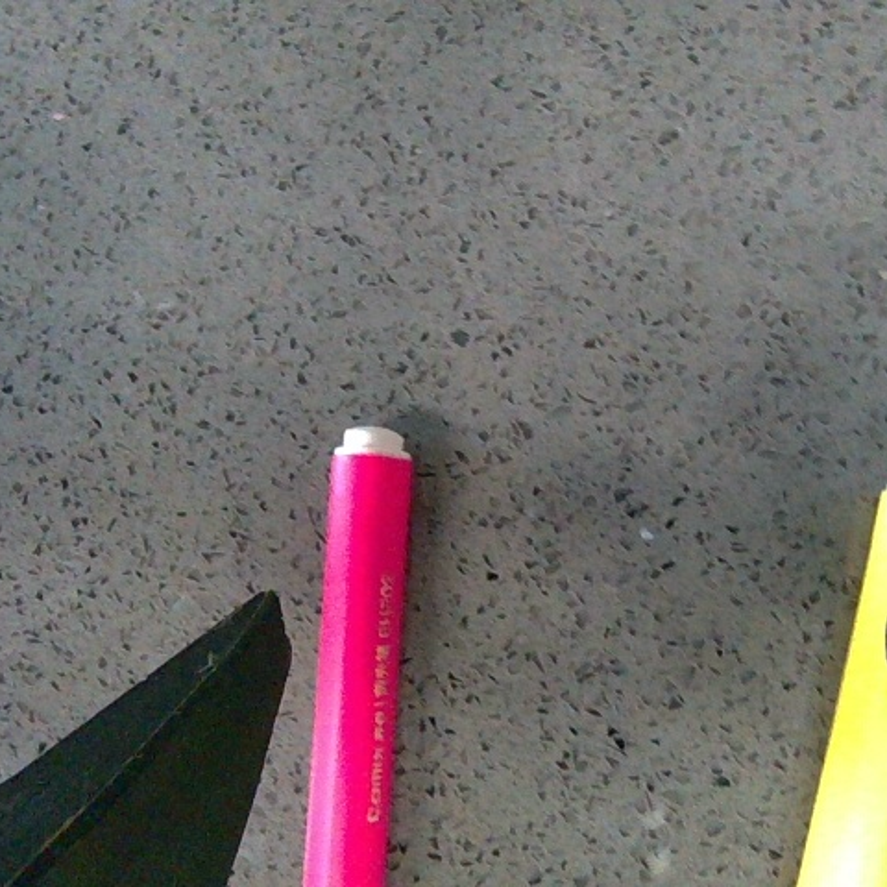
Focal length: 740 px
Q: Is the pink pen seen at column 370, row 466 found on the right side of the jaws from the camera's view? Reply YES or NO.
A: NO
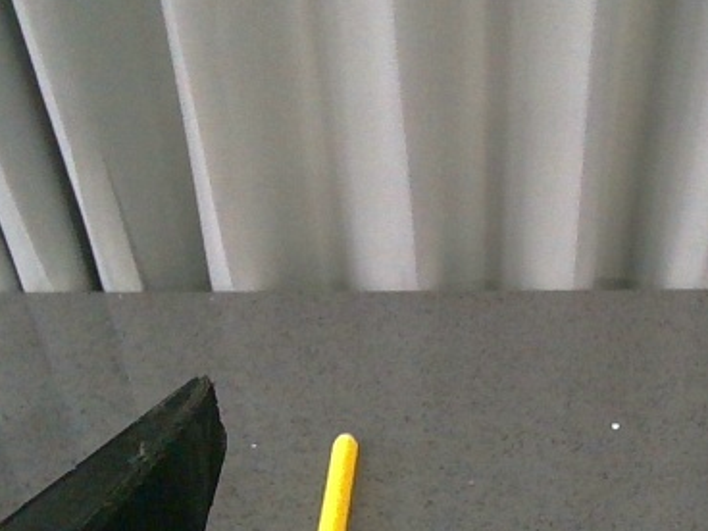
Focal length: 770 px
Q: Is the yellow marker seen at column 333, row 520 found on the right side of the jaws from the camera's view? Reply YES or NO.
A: NO
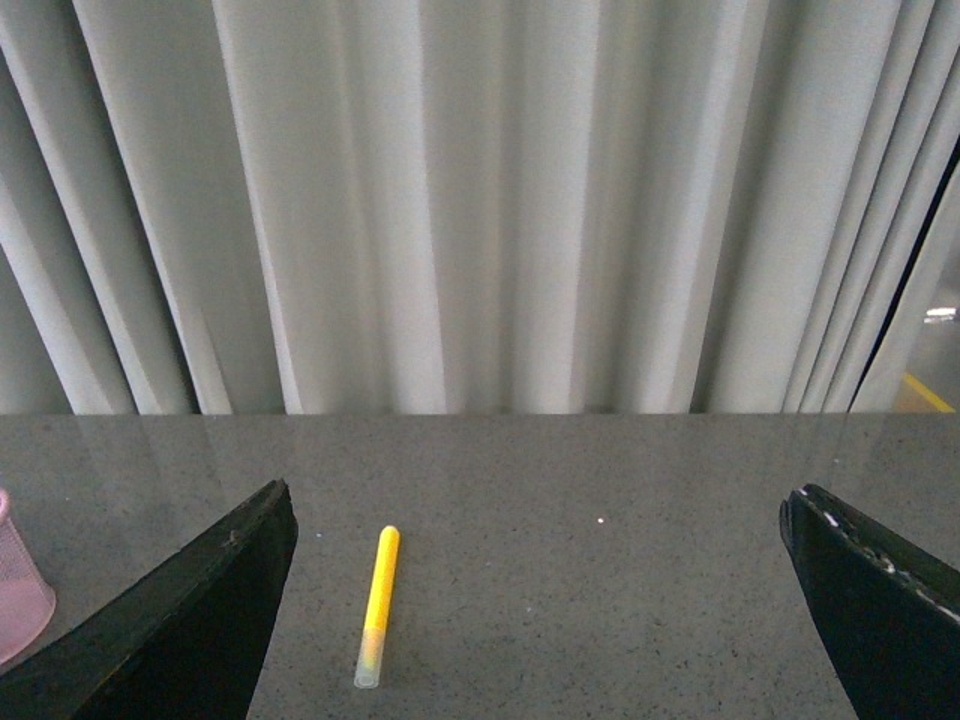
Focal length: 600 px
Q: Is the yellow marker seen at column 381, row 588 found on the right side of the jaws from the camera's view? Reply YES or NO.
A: NO
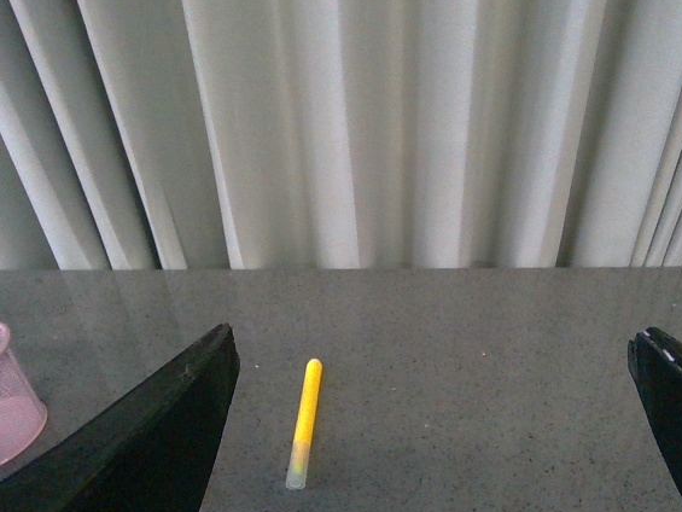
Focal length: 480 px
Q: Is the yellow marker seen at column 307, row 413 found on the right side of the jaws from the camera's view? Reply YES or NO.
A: NO
